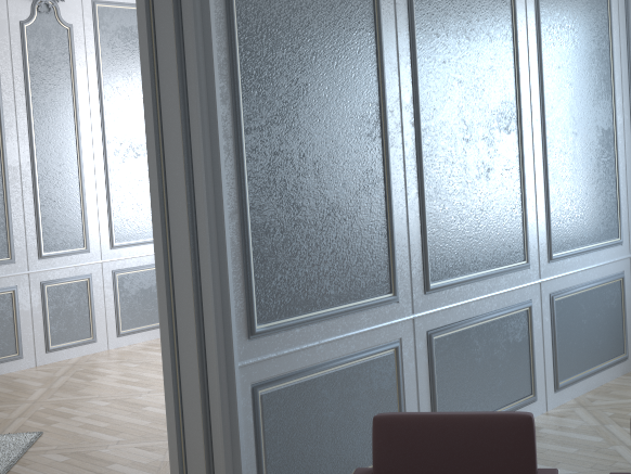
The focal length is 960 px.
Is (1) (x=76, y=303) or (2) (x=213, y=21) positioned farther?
(1) (x=76, y=303)

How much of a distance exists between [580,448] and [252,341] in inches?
67.7

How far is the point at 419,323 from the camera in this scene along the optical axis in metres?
4.05

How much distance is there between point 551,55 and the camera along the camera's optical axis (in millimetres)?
4810

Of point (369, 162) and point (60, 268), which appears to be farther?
point (60, 268)

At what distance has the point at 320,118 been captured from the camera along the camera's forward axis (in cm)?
360

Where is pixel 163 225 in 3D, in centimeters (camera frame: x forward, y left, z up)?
(339, 53, 4)

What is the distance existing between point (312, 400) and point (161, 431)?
5.41 feet

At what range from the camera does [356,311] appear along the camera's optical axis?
3.75 m

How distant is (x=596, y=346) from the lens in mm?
5184

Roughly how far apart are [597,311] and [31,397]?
3.38 metres

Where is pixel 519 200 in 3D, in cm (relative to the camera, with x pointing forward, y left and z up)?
(461, -99, 18)

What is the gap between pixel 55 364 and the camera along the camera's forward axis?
6.86 meters

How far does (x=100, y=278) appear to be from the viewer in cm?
720

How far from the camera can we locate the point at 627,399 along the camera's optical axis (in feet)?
16.1

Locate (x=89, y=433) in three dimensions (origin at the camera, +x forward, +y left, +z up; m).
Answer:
(5.06, 1.16, -1.01)

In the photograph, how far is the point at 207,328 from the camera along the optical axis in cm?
330

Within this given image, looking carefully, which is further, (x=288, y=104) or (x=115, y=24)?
(x=115, y=24)

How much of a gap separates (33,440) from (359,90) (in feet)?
8.38

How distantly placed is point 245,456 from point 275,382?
0.27 m

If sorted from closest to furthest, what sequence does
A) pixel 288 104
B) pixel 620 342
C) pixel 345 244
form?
1. pixel 288 104
2. pixel 345 244
3. pixel 620 342

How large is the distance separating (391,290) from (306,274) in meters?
0.50

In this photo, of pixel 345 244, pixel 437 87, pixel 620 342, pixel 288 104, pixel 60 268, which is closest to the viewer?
pixel 288 104
